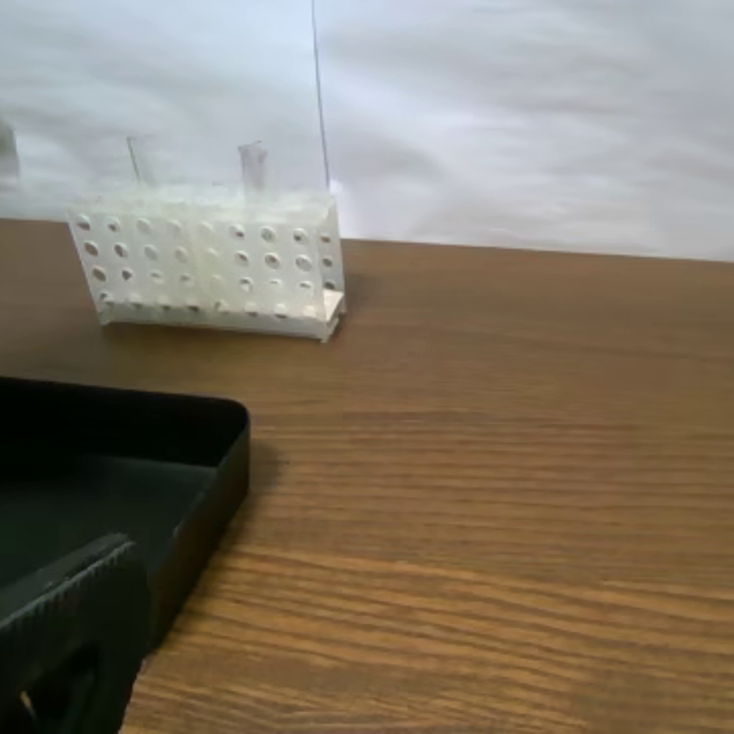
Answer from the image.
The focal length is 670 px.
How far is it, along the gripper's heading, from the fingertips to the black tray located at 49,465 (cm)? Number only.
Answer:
21.5
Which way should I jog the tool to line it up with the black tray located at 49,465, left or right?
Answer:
left
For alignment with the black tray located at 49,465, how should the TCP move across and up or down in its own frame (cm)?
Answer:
23.2 left / 14.1 down
